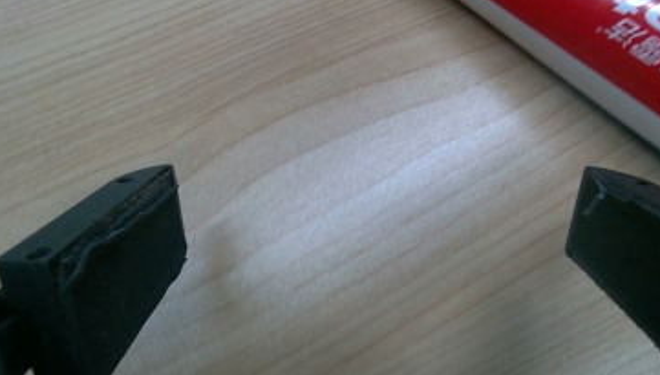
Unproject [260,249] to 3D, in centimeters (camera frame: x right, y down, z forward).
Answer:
(-2.0, 1.8, 11.6)

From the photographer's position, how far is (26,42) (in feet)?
0.445

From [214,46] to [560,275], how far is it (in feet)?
0.430

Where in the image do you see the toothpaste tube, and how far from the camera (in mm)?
[606,28], 105 mm

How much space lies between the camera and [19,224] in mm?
118

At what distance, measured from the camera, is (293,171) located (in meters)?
0.123

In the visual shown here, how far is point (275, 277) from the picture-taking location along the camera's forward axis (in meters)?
0.114

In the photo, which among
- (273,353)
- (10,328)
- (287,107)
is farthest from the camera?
(287,107)

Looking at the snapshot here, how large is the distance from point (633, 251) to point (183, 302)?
0.106 meters

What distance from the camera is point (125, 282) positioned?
0.069m

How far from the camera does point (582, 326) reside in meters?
0.109

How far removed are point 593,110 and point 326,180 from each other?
93 mm

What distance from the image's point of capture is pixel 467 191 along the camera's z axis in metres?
0.121

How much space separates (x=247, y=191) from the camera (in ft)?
0.397

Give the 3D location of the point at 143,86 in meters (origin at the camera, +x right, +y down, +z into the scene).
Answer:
(-0.060, -0.033, 0.131)

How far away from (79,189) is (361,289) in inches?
3.47

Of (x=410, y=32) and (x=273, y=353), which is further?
(x=410, y=32)

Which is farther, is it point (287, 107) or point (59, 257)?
point (287, 107)
